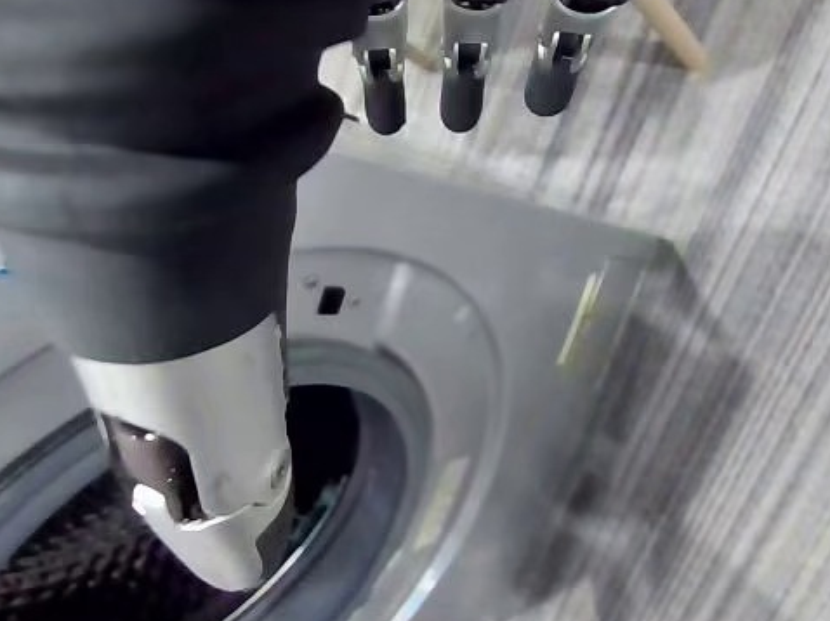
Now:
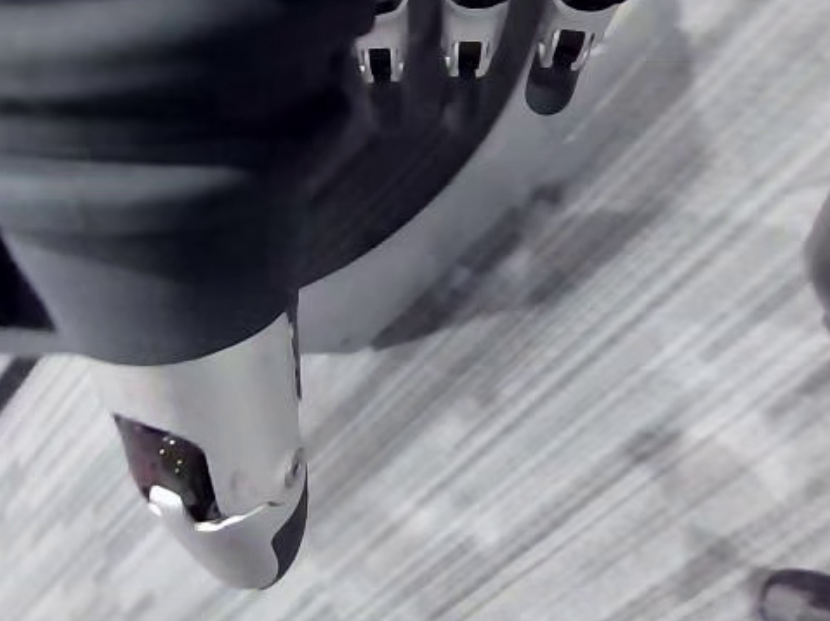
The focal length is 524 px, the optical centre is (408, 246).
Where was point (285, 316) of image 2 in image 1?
on the gripper
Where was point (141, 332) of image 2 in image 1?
on the gripper
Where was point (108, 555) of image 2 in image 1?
out of view
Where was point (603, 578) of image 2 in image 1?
out of view
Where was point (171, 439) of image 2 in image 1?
on the gripper
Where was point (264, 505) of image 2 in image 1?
on the gripper
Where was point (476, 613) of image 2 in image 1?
out of view
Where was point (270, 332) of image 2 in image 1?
on the gripper
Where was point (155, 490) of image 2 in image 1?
on the gripper
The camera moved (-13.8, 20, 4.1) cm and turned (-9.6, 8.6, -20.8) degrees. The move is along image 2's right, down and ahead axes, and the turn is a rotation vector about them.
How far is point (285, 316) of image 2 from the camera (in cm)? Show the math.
In image 1: it moves with the camera, so can't triangulate
Depth by eye ≈ 6.5 cm
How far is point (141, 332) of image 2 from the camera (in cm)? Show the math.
In image 1: it moves with the camera, so can't triangulate
Depth by eye ≈ 5.5 cm
